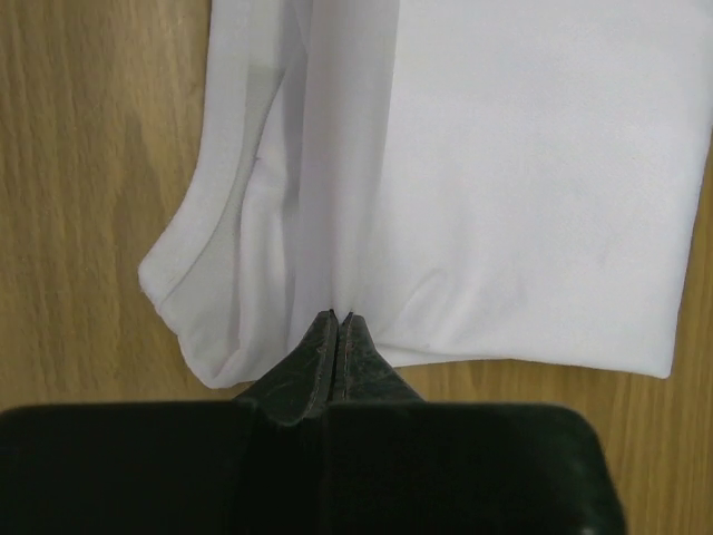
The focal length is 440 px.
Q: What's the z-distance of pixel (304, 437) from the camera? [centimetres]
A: The camera is 4.4 cm from pixel (304, 437).
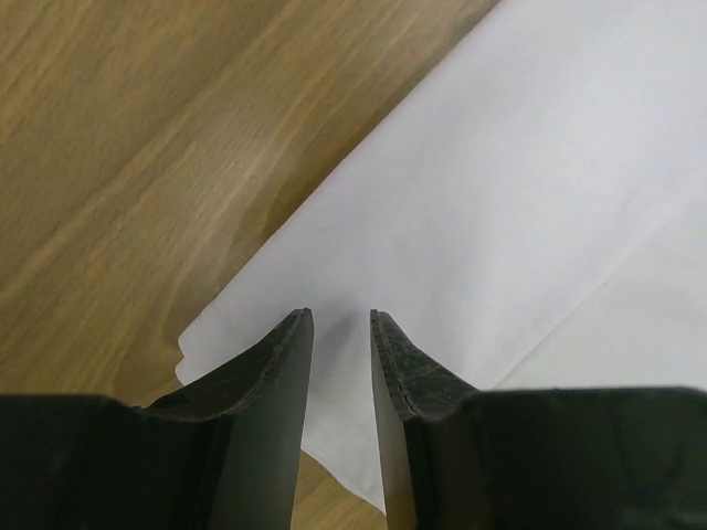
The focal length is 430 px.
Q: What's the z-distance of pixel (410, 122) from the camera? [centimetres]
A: The camera is 15.1 cm from pixel (410, 122).
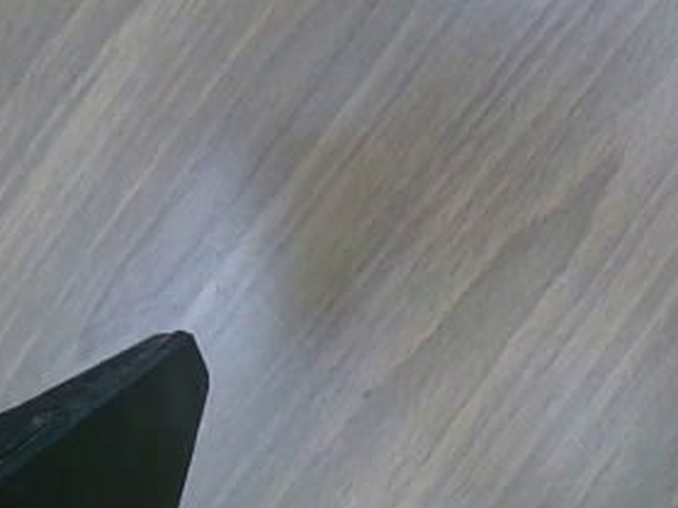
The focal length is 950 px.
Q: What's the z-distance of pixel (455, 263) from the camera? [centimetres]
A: The camera is 25.6 cm from pixel (455, 263).
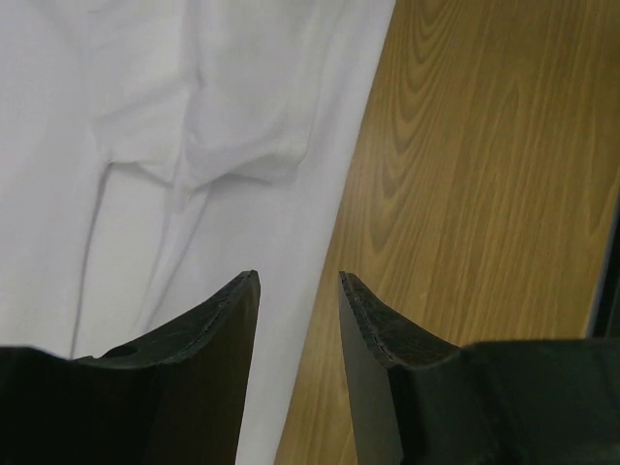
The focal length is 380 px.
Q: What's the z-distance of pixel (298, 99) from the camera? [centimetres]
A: The camera is 22.6 cm from pixel (298, 99).
